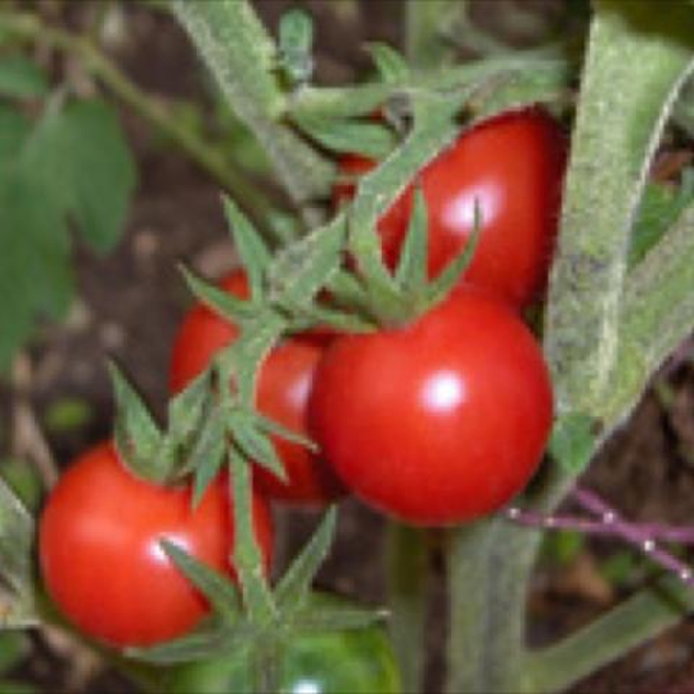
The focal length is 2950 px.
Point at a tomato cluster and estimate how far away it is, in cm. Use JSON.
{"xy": [352, 399], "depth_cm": 36.0}
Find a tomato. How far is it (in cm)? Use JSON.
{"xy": [437, 411], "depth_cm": 35.8}
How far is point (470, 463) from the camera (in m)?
0.360
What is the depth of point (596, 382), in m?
0.385
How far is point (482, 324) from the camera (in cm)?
36.2
